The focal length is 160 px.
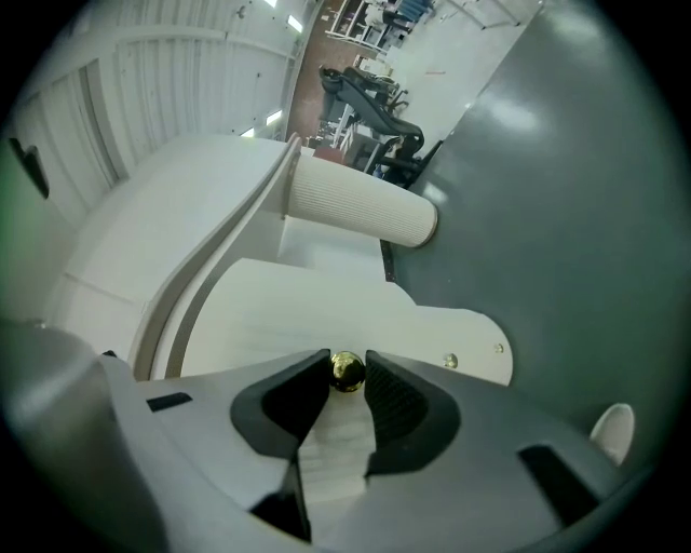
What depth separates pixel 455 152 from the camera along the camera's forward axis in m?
0.63

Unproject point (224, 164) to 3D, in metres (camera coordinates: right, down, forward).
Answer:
(-1.037, -0.915, 1.007)

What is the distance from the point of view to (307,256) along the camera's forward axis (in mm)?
872

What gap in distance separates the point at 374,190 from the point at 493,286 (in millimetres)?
568

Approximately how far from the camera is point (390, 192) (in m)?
0.65

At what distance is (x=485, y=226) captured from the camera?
1.552 ft

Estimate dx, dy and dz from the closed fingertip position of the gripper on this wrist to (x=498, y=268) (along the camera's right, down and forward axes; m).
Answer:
(0.488, -0.071, 0.306)

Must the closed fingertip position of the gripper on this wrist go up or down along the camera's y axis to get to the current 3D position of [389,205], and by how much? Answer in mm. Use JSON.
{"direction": "up", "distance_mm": 345}

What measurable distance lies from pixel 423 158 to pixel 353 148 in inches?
23.38

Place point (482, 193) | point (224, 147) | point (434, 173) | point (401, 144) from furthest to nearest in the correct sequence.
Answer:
point (224, 147) > point (401, 144) > point (434, 173) > point (482, 193)

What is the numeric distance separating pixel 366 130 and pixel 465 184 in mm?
1208

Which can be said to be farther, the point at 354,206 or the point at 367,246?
the point at 367,246

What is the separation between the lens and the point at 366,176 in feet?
2.08

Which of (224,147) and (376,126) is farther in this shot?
(224,147)

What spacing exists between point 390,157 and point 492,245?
84.9cm

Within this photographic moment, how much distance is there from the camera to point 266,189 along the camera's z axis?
337 mm

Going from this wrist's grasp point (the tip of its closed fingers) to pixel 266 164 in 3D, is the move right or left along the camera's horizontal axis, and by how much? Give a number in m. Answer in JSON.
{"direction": "left", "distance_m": 0.702}

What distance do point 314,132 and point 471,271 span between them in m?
6.27

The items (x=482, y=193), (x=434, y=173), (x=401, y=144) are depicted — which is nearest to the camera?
(x=482, y=193)

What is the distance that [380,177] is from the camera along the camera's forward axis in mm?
1093

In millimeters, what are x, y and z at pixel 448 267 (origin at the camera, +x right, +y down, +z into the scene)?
(421, -29, 620)

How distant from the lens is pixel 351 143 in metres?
1.16

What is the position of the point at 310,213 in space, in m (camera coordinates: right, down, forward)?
(-0.155, -0.250, 0.635)

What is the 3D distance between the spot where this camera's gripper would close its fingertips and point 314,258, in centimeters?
80.5

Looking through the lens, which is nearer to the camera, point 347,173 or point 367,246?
point 347,173

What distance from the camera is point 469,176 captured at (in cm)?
55.2

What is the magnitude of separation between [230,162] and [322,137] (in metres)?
2.78
